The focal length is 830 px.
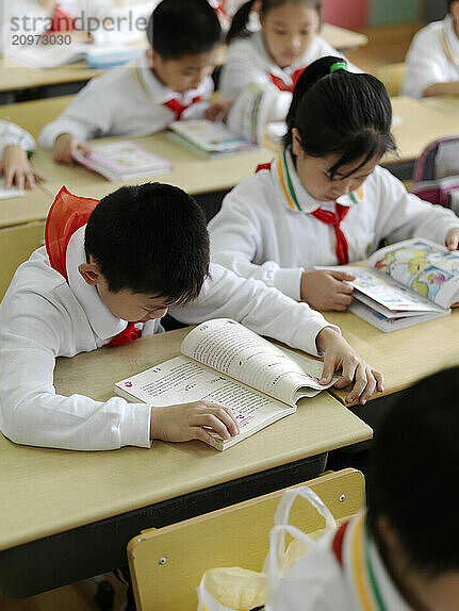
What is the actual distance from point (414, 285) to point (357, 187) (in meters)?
0.26

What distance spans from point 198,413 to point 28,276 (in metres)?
0.44

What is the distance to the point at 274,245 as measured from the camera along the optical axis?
78.1 inches

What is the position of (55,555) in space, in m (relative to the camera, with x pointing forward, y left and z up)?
(1.19, 0.25, -0.36)

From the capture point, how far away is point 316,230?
6.58 feet

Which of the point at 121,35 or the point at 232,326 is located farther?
the point at 121,35

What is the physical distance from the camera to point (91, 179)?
8.08ft

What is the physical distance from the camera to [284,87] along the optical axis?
3.28m

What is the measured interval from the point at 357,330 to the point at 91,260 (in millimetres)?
574

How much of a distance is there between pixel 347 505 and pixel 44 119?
1.93 m

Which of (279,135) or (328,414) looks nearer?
(328,414)

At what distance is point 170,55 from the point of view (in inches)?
108

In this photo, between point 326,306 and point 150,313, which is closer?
point 150,313

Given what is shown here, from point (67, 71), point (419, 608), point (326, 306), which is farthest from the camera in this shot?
point (67, 71)

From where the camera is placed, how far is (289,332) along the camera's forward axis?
1.60m

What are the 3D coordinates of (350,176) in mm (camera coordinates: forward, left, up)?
(1790, -263, 281)

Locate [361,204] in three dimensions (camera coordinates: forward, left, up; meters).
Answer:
(2.05, -0.33, 0.25)

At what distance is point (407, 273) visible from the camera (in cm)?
181

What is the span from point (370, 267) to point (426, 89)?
5.74 feet

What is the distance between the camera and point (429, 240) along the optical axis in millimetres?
2026

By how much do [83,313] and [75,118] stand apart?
1425 mm

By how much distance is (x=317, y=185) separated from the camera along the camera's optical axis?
6.15 ft

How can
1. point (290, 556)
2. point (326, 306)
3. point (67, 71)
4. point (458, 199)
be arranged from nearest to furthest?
point (290, 556)
point (326, 306)
point (458, 199)
point (67, 71)
